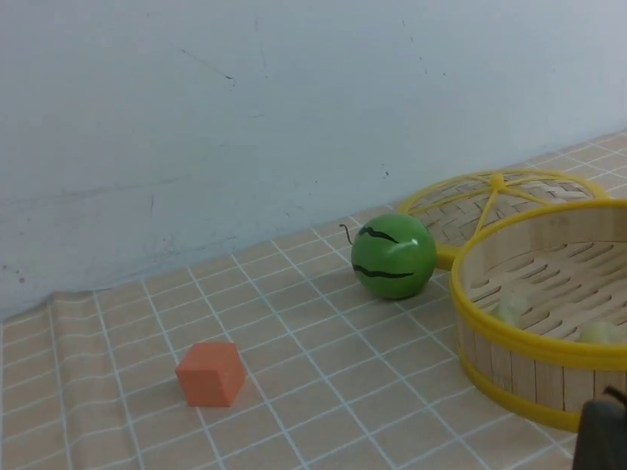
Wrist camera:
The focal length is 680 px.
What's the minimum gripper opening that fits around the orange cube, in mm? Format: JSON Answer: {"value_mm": 54}
